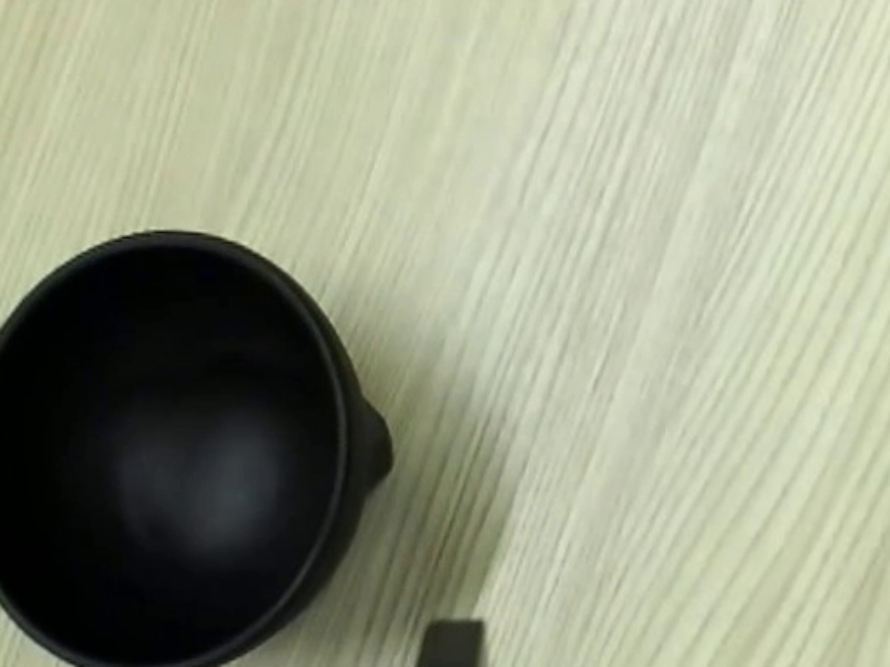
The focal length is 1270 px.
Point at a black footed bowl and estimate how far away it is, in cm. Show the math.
Location: (175, 434)
Opposite edges: (6, 610), (313, 303)
Size in pixels = √((313 - 6)² + (610 - 303)²) = 434 px
Actual size ≈ 12.3 cm
Distance = focal length × actual size / size in pixels = 1270 × 12.3 / 434 = 36.0 cm
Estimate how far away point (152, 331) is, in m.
0.379
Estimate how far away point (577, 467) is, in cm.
37.4
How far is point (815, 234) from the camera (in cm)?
36.0
